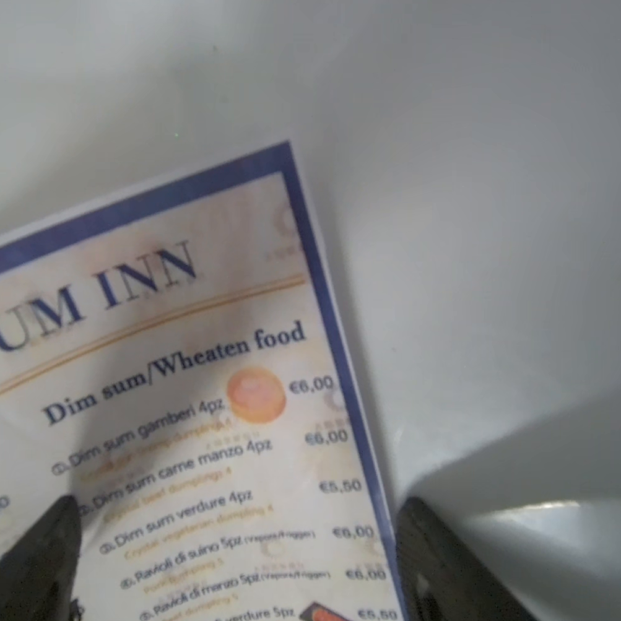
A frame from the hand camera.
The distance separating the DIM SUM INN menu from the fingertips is 46 millimetres.
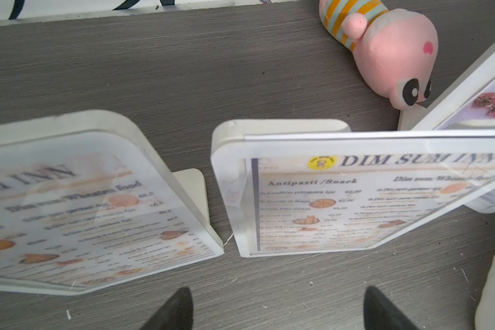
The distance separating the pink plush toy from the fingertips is 301 millimetres.
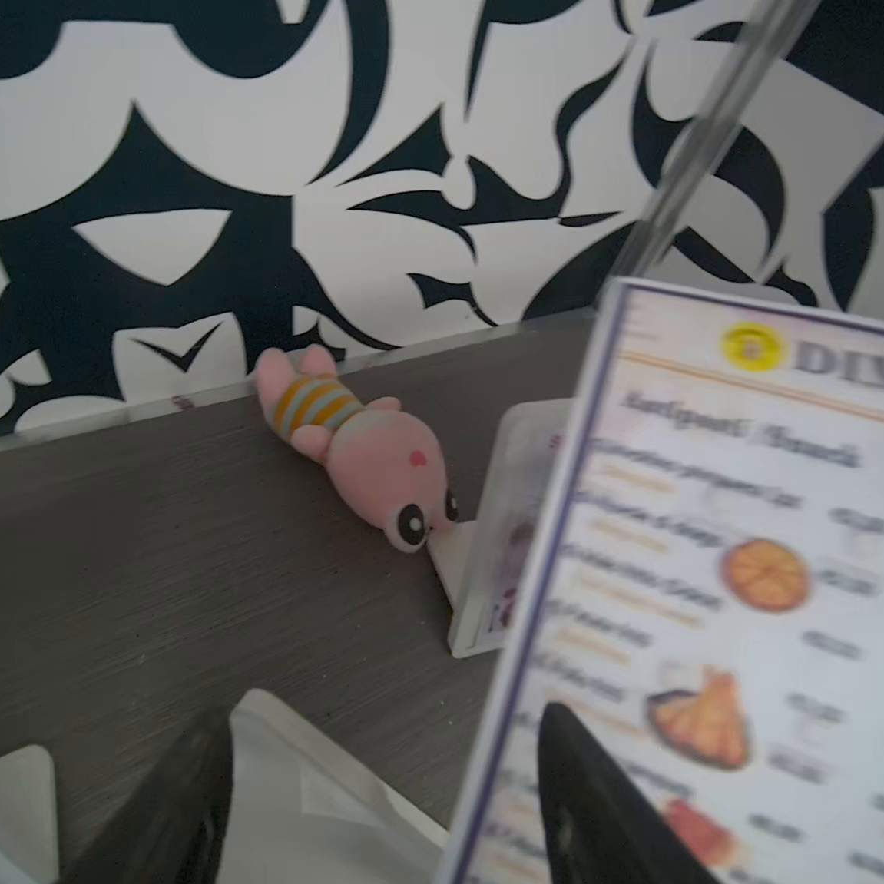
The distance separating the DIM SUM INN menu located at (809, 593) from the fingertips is 112 millimetres.
